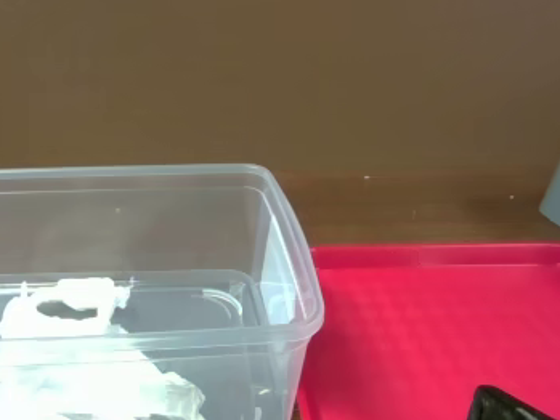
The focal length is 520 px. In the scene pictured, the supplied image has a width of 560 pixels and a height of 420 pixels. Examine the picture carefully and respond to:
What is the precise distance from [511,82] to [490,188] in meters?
0.127

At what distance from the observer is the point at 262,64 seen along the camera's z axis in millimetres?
574

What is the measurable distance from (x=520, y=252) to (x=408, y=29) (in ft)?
0.879

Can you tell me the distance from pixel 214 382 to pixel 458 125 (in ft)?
1.677

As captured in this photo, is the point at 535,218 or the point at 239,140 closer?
the point at 535,218

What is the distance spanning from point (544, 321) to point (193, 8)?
425mm

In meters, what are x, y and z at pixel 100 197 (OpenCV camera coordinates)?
(-0.129, -0.009, 0.360)

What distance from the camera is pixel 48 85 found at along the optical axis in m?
0.540

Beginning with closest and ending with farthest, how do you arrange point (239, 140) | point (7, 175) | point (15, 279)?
point (7, 175) → point (15, 279) → point (239, 140)

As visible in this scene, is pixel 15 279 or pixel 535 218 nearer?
pixel 15 279

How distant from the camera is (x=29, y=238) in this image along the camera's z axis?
1.195 ft

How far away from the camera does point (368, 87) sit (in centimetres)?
60.9

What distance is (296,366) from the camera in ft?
0.763

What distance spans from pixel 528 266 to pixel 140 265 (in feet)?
1.070

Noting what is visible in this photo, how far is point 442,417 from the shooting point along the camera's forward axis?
313mm

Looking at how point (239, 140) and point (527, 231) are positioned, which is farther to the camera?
point (239, 140)

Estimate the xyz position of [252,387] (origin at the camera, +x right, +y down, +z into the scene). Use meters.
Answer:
(-0.013, 0.083, 0.240)

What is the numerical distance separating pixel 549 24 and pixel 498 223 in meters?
0.242

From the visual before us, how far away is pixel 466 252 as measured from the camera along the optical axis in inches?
18.29

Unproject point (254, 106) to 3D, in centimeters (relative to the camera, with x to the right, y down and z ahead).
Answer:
(-3.1, -11.6, 59.3)

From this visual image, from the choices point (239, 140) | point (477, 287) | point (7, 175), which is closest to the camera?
point (7, 175)

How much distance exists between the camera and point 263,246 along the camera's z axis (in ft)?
1.163

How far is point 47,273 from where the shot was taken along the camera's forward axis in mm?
382
